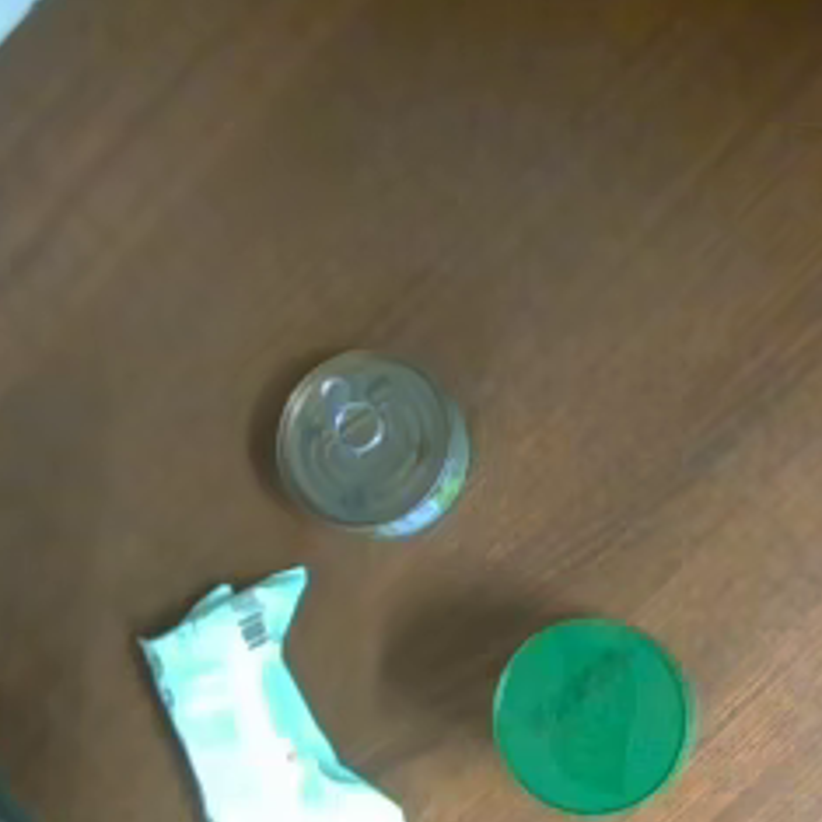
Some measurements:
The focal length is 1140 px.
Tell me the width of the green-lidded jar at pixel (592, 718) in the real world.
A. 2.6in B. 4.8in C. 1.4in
A. 2.6in

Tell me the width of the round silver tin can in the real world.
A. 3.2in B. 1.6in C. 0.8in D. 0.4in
A. 3.2in

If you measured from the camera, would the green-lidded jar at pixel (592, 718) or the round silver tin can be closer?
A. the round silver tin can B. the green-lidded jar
B. the green-lidded jar

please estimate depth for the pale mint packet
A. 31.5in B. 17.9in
B. 17.9in

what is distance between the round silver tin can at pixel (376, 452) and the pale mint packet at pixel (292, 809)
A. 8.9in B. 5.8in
B. 5.8in

